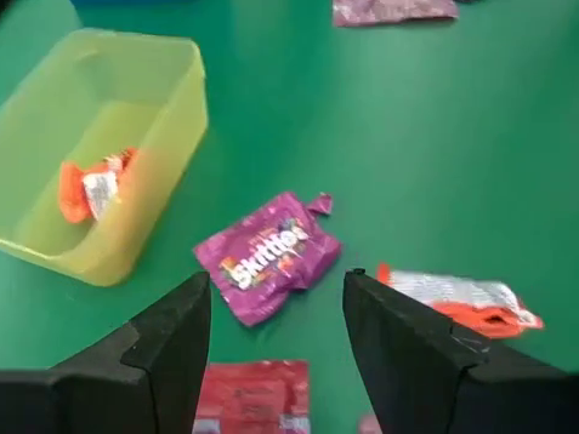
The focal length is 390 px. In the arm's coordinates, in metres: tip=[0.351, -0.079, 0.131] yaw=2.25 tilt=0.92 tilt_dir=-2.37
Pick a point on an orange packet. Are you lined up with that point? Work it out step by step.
Orange packet: at (95, 184)
Going straight down, the gripper lands at: (288, 378)
Offset right in the picture ≈ -0.125 m
Offset up in the picture ≈ 0.123 m
Picture right, in the arm's axes = (cos(yaw), sin(yaw)) = (cos(2.25), sin(2.25)) = (-0.628, 0.778)
Picture up, in the arm's axes = (-sin(yaw), cos(yaw)) = (-0.778, -0.628)
Move = offset right · picture right + offset up · picture up = -0.125 · (-0.628, 0.778) + 0.123 · (-0.778, -0.628) = (-0.017, -0.174) m
New position = tip + move = (0.351, -0.079) + (-0.017, -0.174) = (0.334, -0.253) m
Distance to move = √((-0.017)² + (-0.174)²) = 0.175 m
Lined up (within 0.02 m)? 0.175 ≥ 0.02, so no
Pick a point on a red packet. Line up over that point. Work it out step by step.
Red packet: at (257, 392)
Going straight down, the gripper lands at: (288, 378)
Offset right in the picture ≈ -0.018 m
Offset up in the picture ≈ -0.008 m
Picture right, in the arm's axes = (cos(yaw), sin(yaw)) = (cos(2.25), sin(2.25)) = (-0.628, 0.778)
Picture up, in the arm's axes = (-sin(yaw), cos(yaw)) = (-0.778, -0.628)
Move = offset right · picture right + offset up · picture up = -0.018 · (-0.628, 0.778) + (-0.008) · (-0.778, -0.628) = (0.018, -0.009) m
New position = tip + move = (0.351, -0.079) + (0.018, -0.009) = (0.369, -0.088) m
Distance to move = √(0.018² + (-0.009)²) = 0.02012 m
Lined up to begin with (within 0.02 m)? 0.02012 ≥ 0.02, so no
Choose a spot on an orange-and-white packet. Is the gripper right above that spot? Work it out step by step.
Orange-and-white packet: at (458, 298)
Going straight down, the gripper lands at: (288, 378)
Offset right in the picture ≈ 0.095 m
Offset up in the picture ≈ 0.035 m
Picture right, in the arm's axes = (cos(yaw), sin(yaw)) = (cos(2.25), sin(2.25)) = (-0.628, 0.778)
Picture up, in the arm's axes = (-sin(yaw), cos(yaw)) = (-0.778, -0.628)
Move = offset right · picture right + offset up · picture up = 0.095 · (-0.628, 0.778) + 0.035 · (-0.778, -0.628) = (-0.087, 0.052) m
New position = tip + move = (0.351, -0.079) + (-0.087, 0.052) = (0.264, -0.027) m
Distance to move = √((-0.087)² + 0.052²) = 0.101 m
Lined up (within 0.02 m)? 0.101 ≥ 0.02, so no
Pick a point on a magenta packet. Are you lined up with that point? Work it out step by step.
Magenta packet: at (270, 255)
Going straight down, the gripper lands at: (288, 378)
Offset right in the picture ≈ -0.007 m
Offset up in the picture ≈ 0.072 m
Picture right, in the arm's axes = (cos(yaw), sin(yaw)) = (cos(2.25), sin(2.25)) = (-0.628, 0.778)
Picture up, in the arm's axes = (-sin(yaw), cos(yaw)) = (-0.778, -0.628)
Move = offset right · picture right + offset up · picture up = -0.007 · (-0.628, 0.778) + 0.072 · (-0.778, -0.628) = (-0.052, -0.051) m
New position = tip + move = (0.351, -0.079) + (-0.052, -0.051) = (0.299, -0.130) m
Distance to move = √((-0.052)² + (-0.051)²) = 0.073 m
Lined up (within 0.02 m)? 0.073 ≥ 0.02, so no
